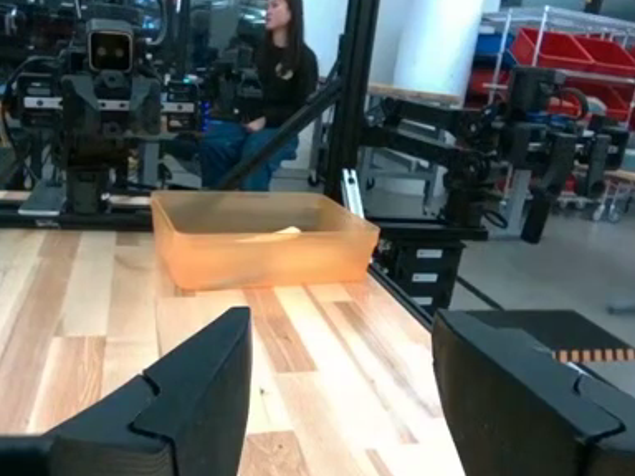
> Any idea how far the spot at (x=346, y=83) is from the spot at (x=508, y=147)? Give it in cm. A rough figure will do. Tell me briefly.
28 centimetres or so.
> Estimate depth: the spot at (x=346, y=83). Give it in cm. A rough figure will do. Tell me briefly.
It's about 77 centimetres away.
> How far are the spot at (x=548, y=22) and the spot at (x=539, y=389) from each other? Give it in cm. A rough figure will do. Tell me briefly.
The distance is about 528 centimetres.
> Camera-to-spot at (x=539, y=389) range? Give it in cm. A rough figure will do. Tell me briefly.
Looks like 7 centimetres.
> What's the range from the camera to the spot at (x=548, y=22)? Give it in cm. A rough figure will do. Tell me briefly.
Approximately 462 centimetres.
> What's the distance between the spot at (x=518, y=253) and the spot at (x=529, y=329)? Give it in cm. A rough figure will do. Tell me briefly.
They're about 135 centimetres apart.
> Can you tell if the spot at (x=529, y=329) is closer to the camera than the spot at (x=508, y=147)?
Nope.
> does the spot at (x=518, y=253) sit closer to the lens than the spot at (x=529, y=376) does
Nope.
